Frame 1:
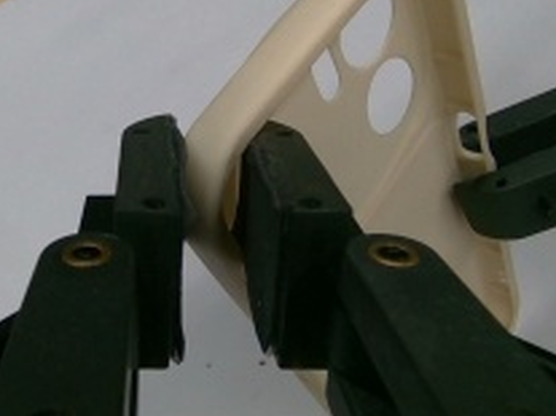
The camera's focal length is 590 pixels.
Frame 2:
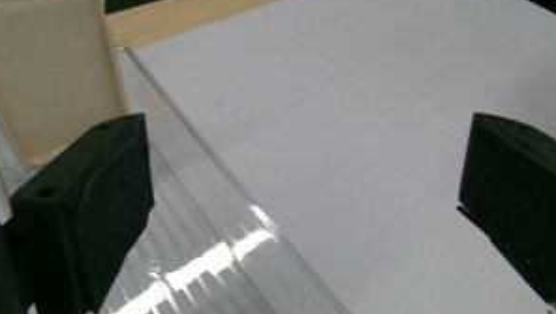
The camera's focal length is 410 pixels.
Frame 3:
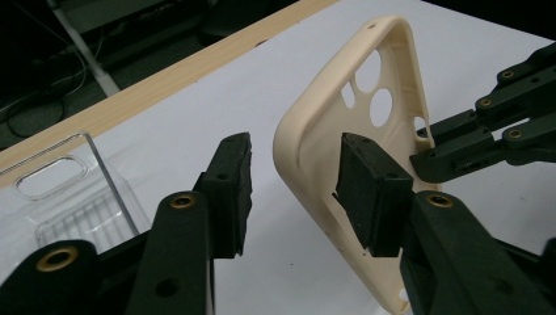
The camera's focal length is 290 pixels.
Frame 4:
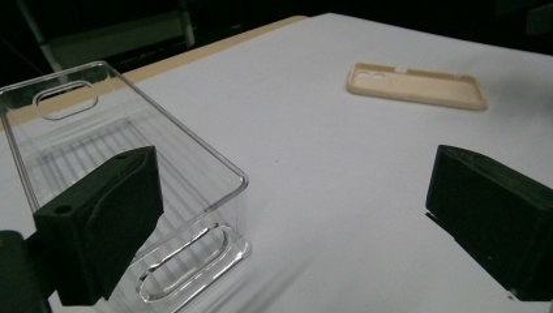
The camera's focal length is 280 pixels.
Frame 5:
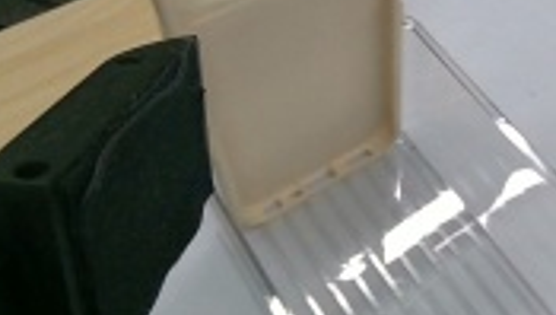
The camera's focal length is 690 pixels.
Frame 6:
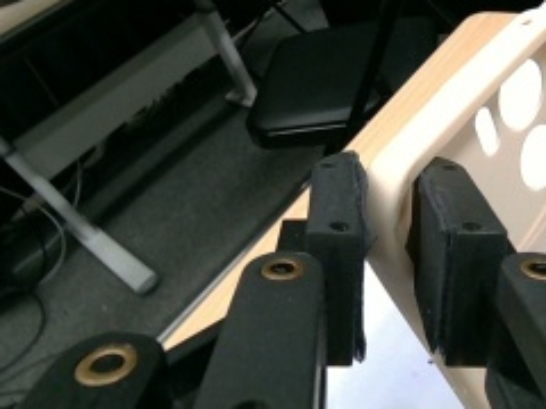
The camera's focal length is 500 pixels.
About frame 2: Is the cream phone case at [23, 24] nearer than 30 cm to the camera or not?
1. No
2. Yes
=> 2
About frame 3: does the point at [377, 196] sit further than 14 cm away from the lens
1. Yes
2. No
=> 2
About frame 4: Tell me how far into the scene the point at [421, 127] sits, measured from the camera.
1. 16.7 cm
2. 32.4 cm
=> 2
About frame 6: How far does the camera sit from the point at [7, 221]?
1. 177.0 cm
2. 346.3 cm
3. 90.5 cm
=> 1
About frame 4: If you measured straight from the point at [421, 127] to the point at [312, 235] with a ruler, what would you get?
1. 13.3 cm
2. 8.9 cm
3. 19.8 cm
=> 3
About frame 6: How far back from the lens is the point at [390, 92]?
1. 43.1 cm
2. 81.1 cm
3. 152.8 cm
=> 2
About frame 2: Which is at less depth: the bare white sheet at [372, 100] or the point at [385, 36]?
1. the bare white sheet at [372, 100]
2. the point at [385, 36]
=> 1
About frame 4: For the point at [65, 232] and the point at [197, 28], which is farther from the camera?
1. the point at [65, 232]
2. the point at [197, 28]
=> 2
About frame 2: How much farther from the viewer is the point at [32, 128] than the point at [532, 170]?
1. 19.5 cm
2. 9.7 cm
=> 1
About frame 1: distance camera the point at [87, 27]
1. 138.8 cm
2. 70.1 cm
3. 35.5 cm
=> 3
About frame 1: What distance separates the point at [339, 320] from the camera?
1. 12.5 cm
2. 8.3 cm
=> 2
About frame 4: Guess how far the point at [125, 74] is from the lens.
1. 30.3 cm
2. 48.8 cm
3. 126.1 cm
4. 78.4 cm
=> 2
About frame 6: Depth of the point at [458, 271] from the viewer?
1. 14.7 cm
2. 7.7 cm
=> 2
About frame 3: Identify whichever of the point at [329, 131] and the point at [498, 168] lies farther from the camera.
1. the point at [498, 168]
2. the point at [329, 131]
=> 1
